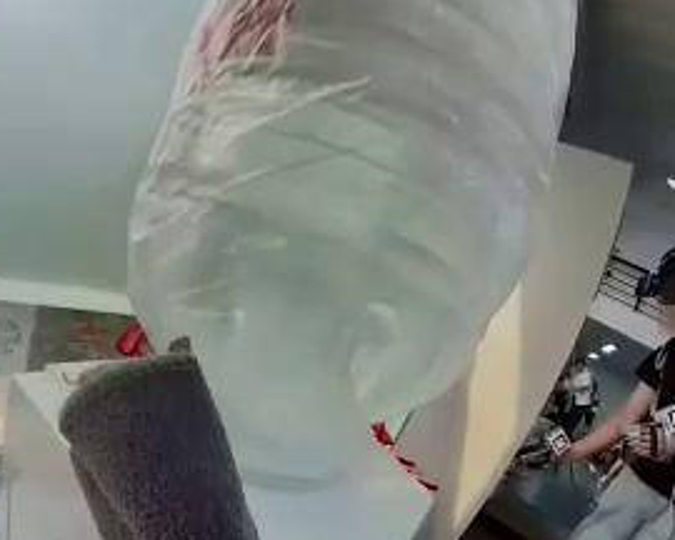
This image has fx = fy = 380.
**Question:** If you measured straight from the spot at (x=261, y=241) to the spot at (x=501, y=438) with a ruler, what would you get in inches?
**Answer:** 56.7 inches

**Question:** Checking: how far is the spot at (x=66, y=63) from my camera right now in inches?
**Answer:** 20.5 inches

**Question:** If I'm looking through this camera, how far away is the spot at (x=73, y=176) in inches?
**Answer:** 22.7 inches

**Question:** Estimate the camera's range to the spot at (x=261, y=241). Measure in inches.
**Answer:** 6.5 inches

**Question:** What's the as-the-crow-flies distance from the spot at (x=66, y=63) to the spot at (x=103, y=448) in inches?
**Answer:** 28.0 inches

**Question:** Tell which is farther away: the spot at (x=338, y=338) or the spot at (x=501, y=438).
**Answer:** The spot at (x=501, y=438)

